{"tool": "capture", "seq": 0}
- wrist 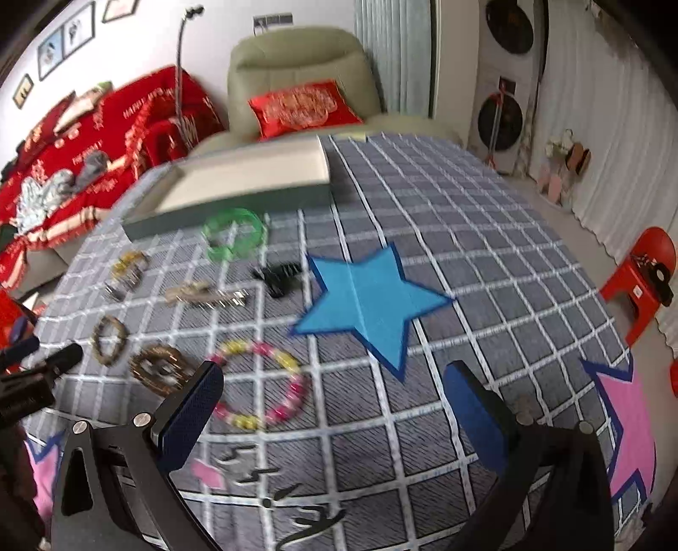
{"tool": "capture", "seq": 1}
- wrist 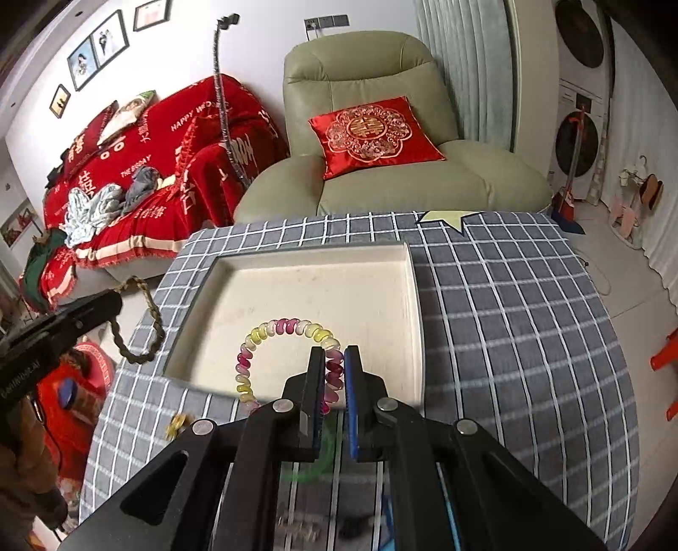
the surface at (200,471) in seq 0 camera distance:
11.8 cm
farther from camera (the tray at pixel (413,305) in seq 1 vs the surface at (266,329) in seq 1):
the tray at pixel (413,305) in seq 1
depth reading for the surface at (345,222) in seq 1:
44.0 cm
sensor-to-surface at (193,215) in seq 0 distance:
27.6 cm
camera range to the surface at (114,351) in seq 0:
17.4 cm
